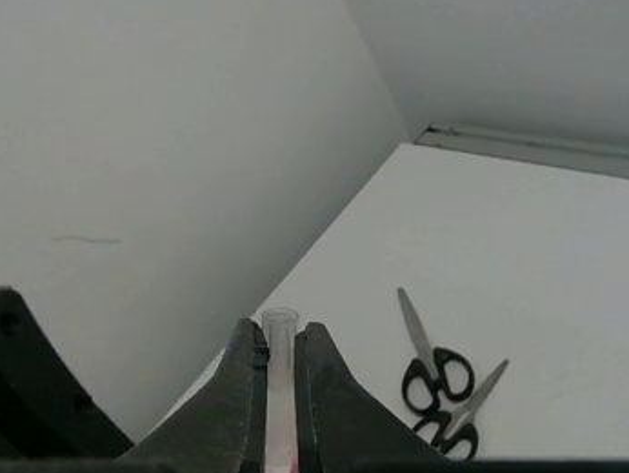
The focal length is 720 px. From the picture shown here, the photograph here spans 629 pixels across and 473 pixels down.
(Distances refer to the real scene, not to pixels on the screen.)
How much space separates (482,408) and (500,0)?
41.0 cm

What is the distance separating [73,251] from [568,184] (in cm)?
51.2

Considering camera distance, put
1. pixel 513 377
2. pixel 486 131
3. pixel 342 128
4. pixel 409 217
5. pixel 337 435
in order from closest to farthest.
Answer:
pixel 337 435 → pixel 513 377 → pixel 409 217 → pixel 486 131 → pixel 342 128

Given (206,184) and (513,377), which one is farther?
(206,184)

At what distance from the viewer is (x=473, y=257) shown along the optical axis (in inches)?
27.80

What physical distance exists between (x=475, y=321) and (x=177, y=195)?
36.5cm

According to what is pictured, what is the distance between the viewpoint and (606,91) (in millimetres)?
725

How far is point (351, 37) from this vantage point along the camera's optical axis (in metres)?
0.927

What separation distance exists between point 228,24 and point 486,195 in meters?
0.346

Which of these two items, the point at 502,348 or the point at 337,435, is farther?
the point at 502,348

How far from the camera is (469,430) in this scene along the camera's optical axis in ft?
1.882

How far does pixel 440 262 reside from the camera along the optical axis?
28.46 inches

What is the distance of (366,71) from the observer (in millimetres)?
956

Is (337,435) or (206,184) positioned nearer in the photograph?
(337,435)

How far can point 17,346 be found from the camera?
20.1cm

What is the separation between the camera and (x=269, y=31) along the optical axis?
2.778 ft

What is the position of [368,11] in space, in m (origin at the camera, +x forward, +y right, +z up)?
(0.891, 0.067, 0.280)

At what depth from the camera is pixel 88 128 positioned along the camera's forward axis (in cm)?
73.1

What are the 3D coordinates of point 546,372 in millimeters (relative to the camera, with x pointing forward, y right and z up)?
(580, 186, -109)

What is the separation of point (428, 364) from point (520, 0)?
1.220 feet

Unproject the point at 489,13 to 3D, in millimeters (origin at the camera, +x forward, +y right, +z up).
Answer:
(755, 185, 235)

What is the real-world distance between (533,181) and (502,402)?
0.260 m

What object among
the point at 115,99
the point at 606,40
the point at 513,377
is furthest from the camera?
the point at 115,99
